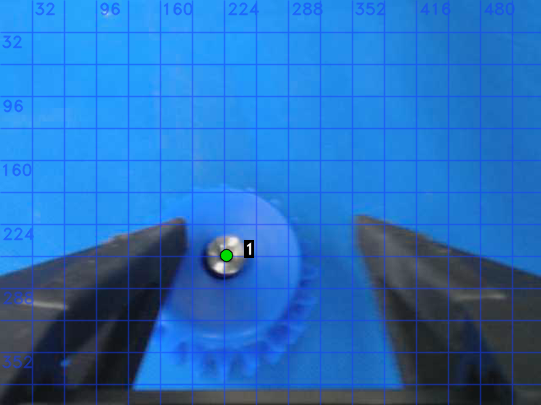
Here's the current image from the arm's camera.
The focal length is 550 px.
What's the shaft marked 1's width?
about 12 mm
